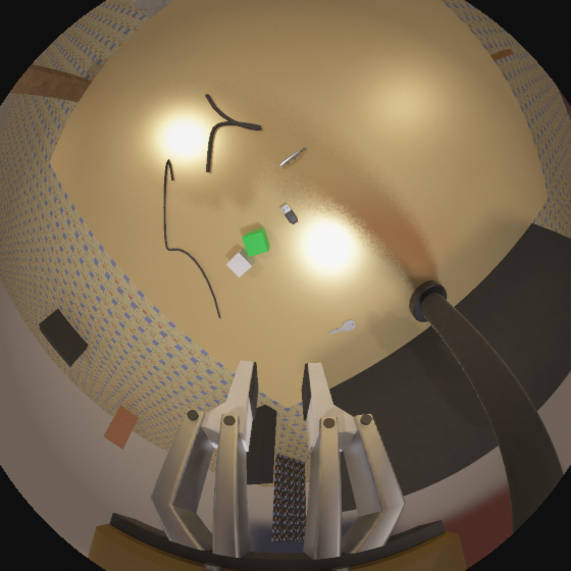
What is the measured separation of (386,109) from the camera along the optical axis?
0.224m

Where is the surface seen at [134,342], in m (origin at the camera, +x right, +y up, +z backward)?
(-1.309, -0.489, -1.438)

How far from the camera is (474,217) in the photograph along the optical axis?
0.944 feet

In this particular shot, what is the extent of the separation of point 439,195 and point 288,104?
0.298m

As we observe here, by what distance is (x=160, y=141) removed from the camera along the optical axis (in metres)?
0.250

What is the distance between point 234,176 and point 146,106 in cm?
23.9

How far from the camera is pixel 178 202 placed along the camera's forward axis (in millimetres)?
299

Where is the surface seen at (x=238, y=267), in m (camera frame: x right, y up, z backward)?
(-0.073, 0.028, -0.317)

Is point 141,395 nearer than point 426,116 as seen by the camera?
No

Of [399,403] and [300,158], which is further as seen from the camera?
[399,403]

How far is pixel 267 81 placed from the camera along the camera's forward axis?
0.213 m

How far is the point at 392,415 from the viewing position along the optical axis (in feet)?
1.354

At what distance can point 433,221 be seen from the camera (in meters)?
0.301

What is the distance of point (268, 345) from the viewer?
16.50 inches

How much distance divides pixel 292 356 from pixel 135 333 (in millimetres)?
1607

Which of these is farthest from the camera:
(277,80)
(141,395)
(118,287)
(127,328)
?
(141,395)

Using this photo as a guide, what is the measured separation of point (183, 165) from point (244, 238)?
16.5 centimetres
